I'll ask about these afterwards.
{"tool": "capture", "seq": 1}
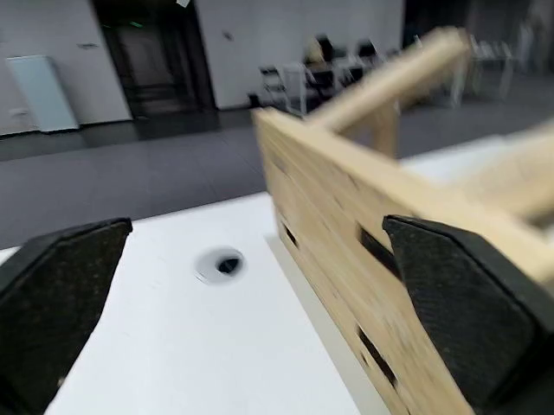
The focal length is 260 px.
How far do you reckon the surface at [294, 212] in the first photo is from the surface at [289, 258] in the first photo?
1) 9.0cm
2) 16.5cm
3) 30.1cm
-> 1) 9.0cm
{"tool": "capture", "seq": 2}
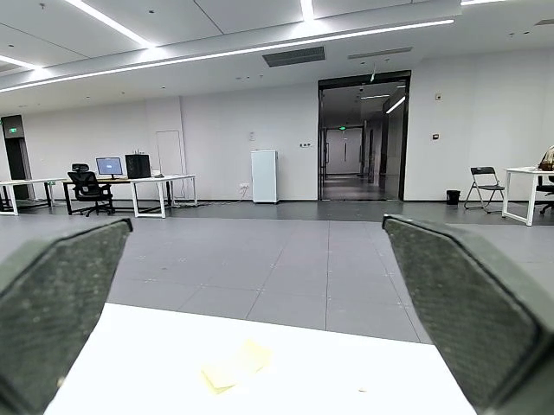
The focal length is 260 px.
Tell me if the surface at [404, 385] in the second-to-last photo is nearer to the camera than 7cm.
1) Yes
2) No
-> 2) No
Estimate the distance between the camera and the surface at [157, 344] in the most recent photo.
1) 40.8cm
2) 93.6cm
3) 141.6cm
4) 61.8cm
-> 1) 40.8cm
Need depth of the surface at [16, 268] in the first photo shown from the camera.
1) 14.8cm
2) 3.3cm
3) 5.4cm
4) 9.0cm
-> 3) 5.4cm
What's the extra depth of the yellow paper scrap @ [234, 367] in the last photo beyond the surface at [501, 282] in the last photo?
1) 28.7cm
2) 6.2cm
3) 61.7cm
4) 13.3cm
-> 1) 28.7cm
